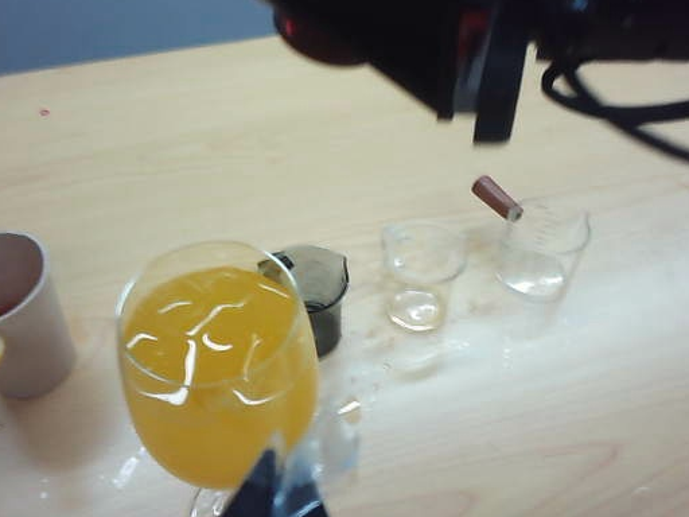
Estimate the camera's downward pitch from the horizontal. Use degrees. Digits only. 48
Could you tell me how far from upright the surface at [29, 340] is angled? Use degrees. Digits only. 7
